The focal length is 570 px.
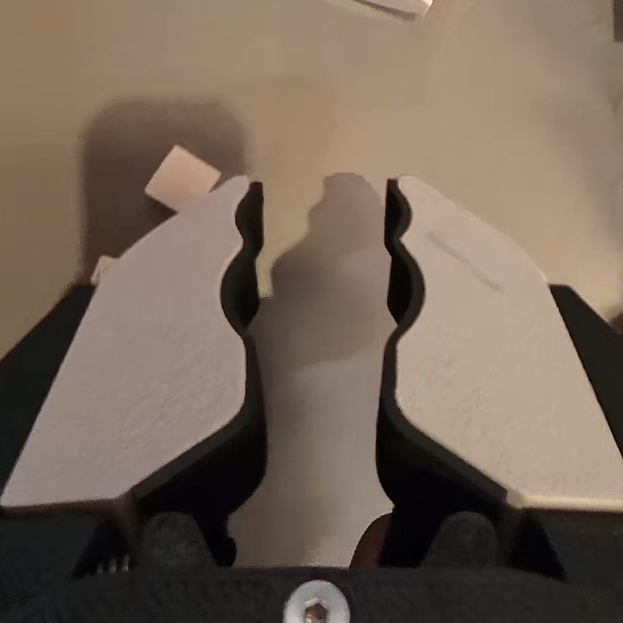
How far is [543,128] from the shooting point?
180 millimetres

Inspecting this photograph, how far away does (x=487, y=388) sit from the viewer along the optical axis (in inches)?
3.06

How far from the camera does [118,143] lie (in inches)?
6.69

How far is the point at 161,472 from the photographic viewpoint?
70mm

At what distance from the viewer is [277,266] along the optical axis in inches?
6.99

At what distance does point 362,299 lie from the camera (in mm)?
181

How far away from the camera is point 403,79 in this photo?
17.5cm

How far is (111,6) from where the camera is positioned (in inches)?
6.52

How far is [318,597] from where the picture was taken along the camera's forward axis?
0.187ft
